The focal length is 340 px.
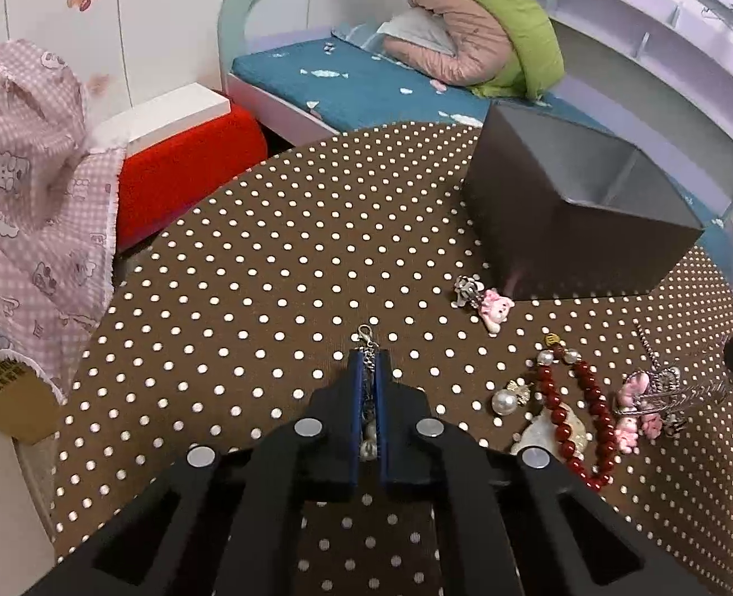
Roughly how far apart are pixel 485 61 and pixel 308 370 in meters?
1.240

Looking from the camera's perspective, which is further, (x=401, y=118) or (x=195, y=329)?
(x=401, y=118)

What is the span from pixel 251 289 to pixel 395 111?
88.9 cm

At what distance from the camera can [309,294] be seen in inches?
6.25

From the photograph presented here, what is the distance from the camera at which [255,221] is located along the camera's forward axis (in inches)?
7.13

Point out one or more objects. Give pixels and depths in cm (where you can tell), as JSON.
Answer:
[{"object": "pale stone pendant", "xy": [549, 431], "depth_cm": 12.2}, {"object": "red bead bracelet", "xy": [585, 406]}, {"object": "pearl earring", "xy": [505, 401], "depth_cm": 13.0}, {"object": "dark grey organizer box", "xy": [580, 227], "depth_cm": 12.7}, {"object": "pink bear charm", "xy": [496, 306], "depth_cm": 16.0}, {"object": "brown polka-dot desk", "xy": [267, 272], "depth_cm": 16.3}]

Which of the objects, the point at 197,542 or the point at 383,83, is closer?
the point at 197,542

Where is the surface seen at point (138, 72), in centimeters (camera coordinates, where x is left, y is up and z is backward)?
(80.6, 76.6, -80.1)

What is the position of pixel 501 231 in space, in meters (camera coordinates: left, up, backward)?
(-0.071, 0.034, -0.167)

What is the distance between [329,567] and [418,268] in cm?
14.4

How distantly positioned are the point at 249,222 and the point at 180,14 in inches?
48.33

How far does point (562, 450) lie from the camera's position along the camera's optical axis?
113 millimetres

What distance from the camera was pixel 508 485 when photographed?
2.55 inches

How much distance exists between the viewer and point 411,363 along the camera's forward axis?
0.477ft

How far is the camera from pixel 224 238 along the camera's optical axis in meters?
0.171

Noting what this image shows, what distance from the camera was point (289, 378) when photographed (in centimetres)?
13.5

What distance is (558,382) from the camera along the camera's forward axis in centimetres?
14.6

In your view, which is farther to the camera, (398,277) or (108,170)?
(108,170)
